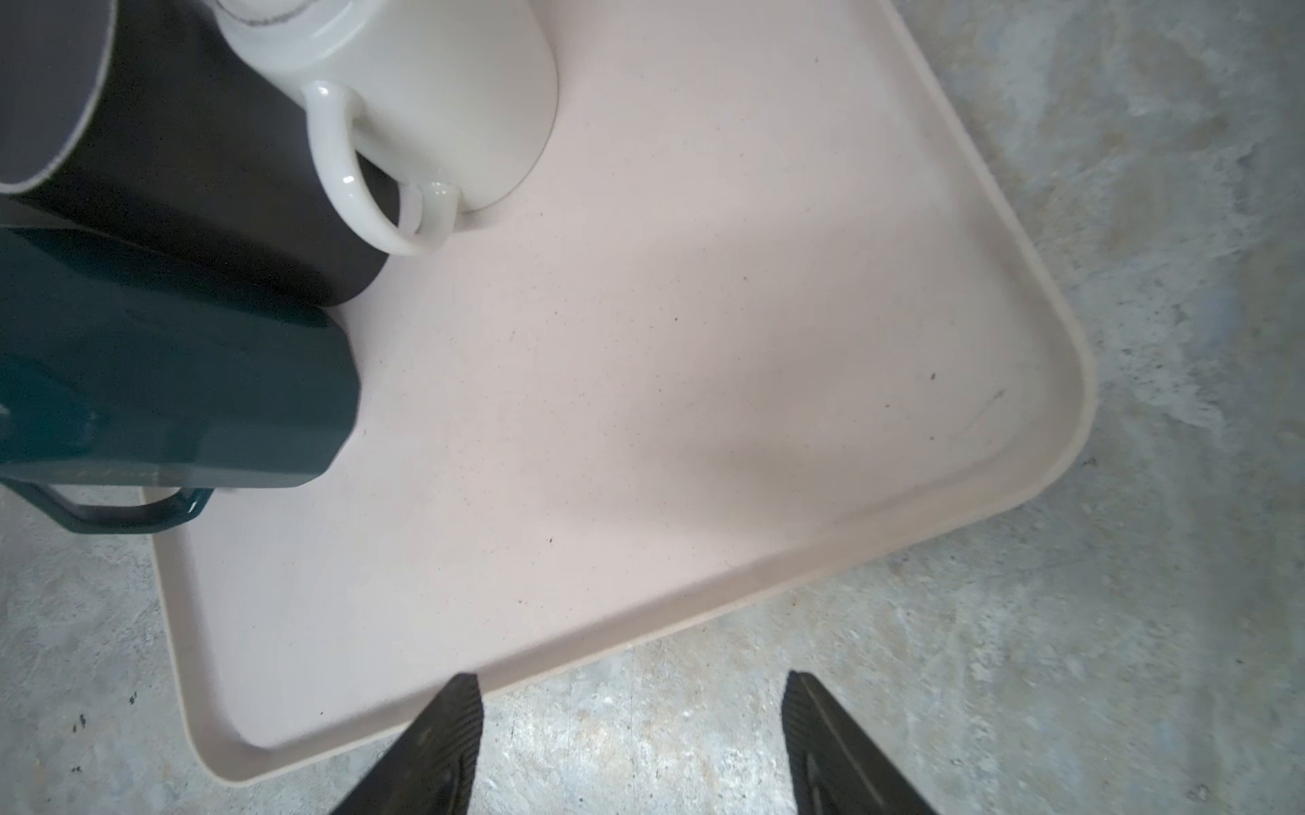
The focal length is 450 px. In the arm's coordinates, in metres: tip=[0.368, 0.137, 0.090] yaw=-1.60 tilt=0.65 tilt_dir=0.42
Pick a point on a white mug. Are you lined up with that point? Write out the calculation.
White mug: at (423, 83)
Going straight down, the gripper lands at: (681, 620)
Error right in the image ≈ -0.069 m
Error up in the image ≈ 0.157 m
Image right, in the arm's axes = (cos(yaw), sin(yaw)) = (cos(-1.60), sin(-1.60)) = (-0.029, -1.000)
Image up, in the arm's axes = (-sin(yaw), cos(yaw)) = (1.000, -0.029)
Move = error right × image right + error up × image up = -0.069 × (-0.029, -1.000) + 0.157 × (1.000, -0.029) = (0.159, 0.064) m
Goal = tip + move = (0.368, 0.137) + (0.159, 0.064) = (0.527, 0.201) m
Distance to move = √(0.159² + 0.064²) = 0.171 m
Lined up (within 0.02 m)? 0.171 ≥ 0.02, so no
